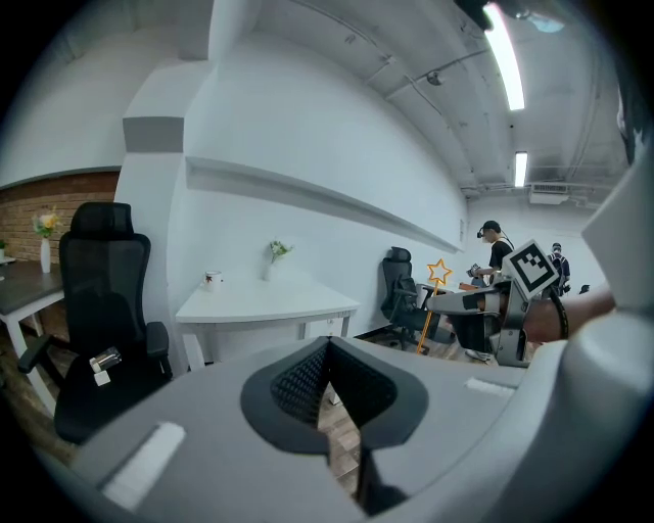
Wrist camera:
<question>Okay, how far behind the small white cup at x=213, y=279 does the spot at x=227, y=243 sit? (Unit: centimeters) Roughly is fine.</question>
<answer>29</answer>
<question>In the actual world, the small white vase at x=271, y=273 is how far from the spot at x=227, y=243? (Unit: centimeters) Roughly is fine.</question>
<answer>36</answer>
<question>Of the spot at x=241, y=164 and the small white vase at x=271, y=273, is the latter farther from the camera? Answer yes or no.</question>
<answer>Yes.</answer>
